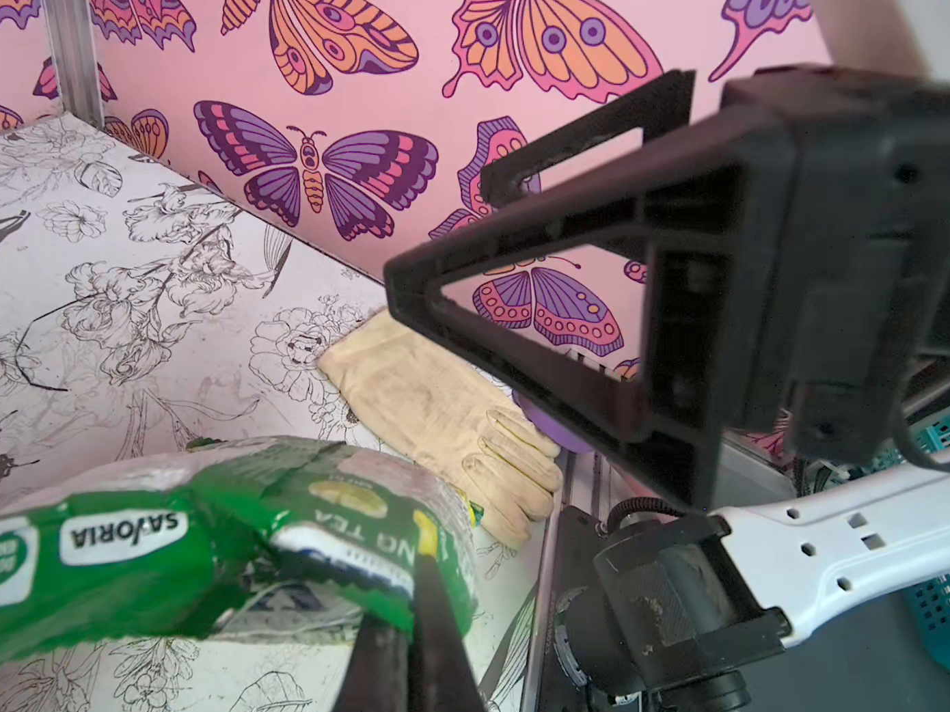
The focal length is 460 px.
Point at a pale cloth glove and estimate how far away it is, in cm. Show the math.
Position in the image: (426, 403)
Edge pixels: (347, 334), (550, 509)
Span in pixels = sqrt((550 - 347)^2 + (509 - 334)^2) = 268 px
Actual span ≈ 24.7 cm
Distance from the camera = focal length * actual span / span in pixels = 460 * 24.7 / 268 = 42.4 cm
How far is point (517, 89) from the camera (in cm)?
44.4
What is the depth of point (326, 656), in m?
0.303
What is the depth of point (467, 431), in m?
0.445
